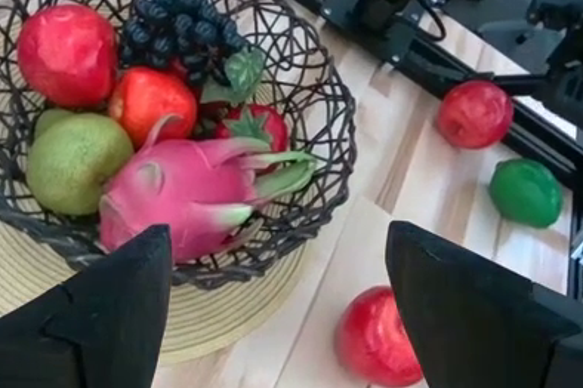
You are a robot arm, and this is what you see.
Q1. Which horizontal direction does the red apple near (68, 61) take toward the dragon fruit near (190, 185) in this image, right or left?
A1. right

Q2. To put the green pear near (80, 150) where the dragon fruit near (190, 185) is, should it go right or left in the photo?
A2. right

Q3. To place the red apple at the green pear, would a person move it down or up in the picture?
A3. down

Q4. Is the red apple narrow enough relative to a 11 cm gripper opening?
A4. Yes

